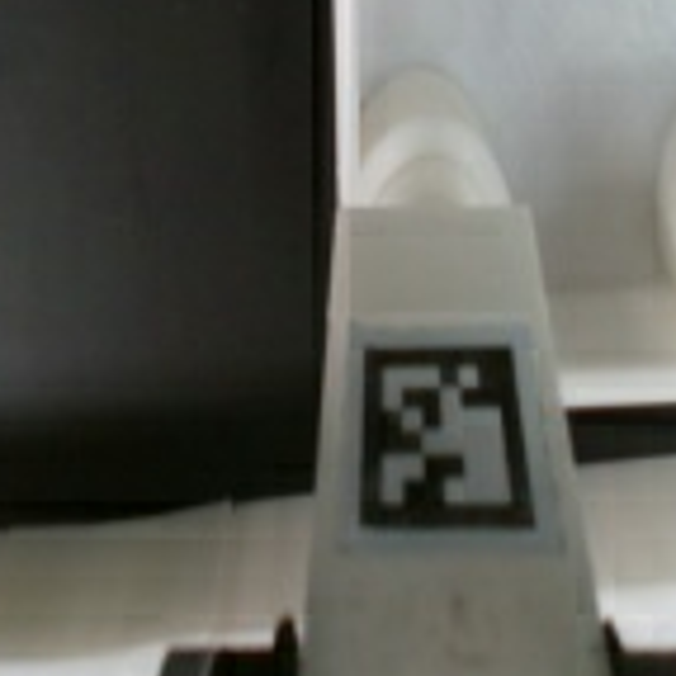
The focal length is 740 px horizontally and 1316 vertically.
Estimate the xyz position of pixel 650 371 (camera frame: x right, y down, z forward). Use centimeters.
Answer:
(5.5, 0.3, 12.9)

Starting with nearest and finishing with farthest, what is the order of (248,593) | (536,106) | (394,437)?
(394,437)
(536,106)
(248,593)

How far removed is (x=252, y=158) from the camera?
16.1 cm

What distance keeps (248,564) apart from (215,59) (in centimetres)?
6.1

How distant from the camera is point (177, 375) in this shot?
0.565 feet

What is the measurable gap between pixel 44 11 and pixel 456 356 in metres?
0.108

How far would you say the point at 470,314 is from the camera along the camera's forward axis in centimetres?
8.7

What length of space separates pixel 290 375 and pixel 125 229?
0.040m

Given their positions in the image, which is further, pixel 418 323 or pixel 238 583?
pixel 238 583

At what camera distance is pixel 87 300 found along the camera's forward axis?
16.9 centimetres

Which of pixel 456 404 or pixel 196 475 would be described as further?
pixel 196 475

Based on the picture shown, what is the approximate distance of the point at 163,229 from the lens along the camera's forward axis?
0.541 feet

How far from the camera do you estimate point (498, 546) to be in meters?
0.070

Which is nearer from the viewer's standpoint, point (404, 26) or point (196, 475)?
point (404, 26)

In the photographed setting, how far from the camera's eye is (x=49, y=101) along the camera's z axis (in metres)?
0.159

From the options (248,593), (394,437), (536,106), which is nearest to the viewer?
(394,437)

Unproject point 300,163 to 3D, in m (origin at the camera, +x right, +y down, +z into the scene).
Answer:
(-0.008, -0.021, 0.161)

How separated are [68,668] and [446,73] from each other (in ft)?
0.325

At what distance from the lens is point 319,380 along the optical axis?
173 mm

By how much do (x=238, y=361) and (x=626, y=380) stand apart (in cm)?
8.5

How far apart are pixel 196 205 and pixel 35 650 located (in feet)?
0.195

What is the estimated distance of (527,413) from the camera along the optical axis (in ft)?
0.258

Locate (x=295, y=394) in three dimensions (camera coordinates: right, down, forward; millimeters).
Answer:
(-10, 7, 173)
